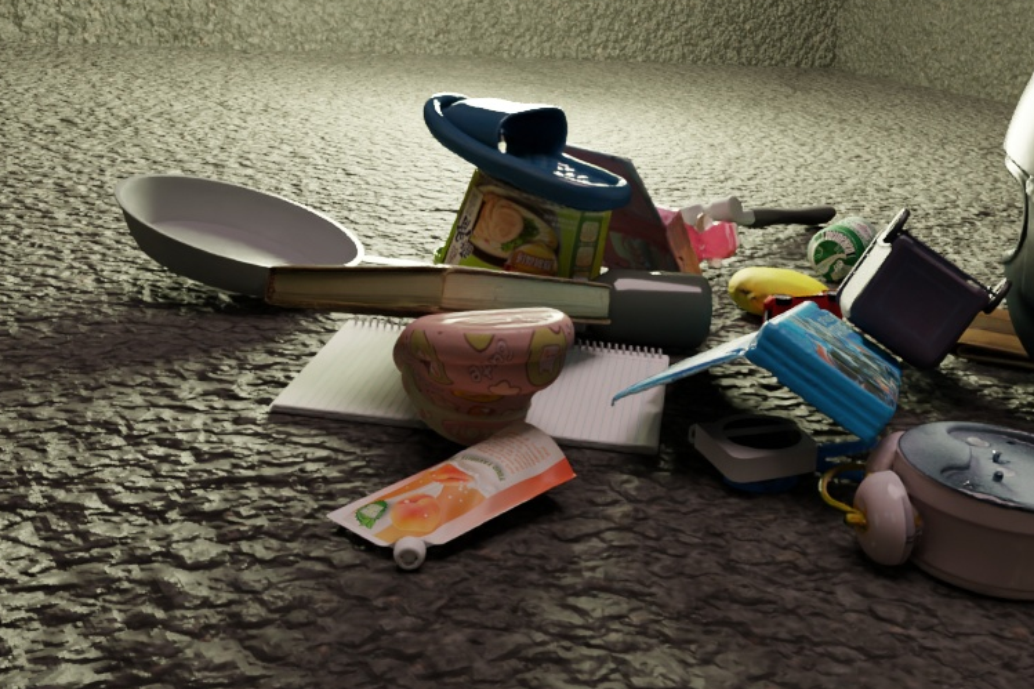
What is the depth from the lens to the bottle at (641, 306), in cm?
99.4
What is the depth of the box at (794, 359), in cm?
83.7
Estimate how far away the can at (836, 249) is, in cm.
128.5
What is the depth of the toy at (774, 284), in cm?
111.9
